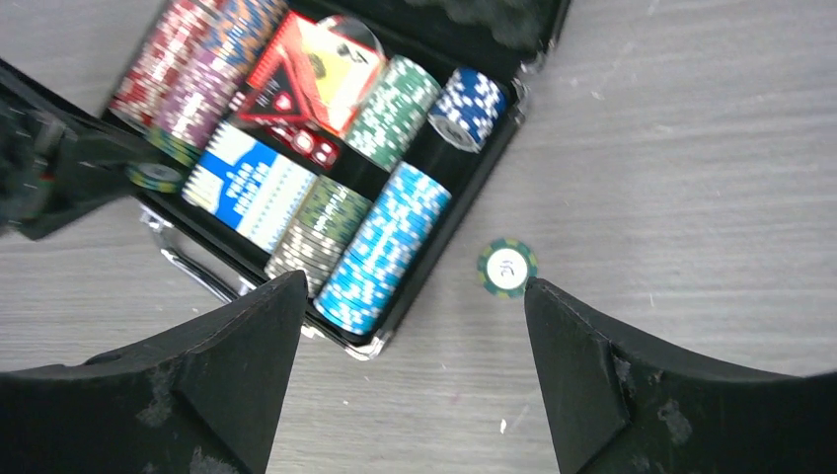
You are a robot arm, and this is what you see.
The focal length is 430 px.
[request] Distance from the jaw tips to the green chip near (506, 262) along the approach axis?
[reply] 9.1 cm ahead.
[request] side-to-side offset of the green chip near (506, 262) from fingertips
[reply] For the green chip near (506, 262): 6.1 cm to the right.
